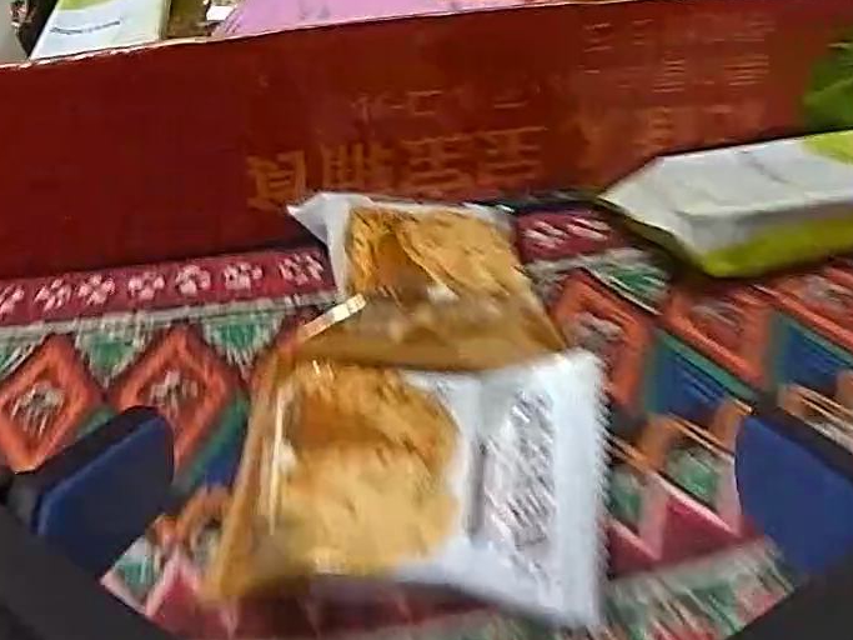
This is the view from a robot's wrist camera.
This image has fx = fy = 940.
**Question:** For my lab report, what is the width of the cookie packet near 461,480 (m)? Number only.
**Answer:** 0.077

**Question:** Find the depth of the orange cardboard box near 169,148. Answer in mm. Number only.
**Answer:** 239

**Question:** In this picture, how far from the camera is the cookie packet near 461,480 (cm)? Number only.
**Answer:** 18.7

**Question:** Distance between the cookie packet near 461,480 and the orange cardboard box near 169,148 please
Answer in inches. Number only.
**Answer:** 4.6

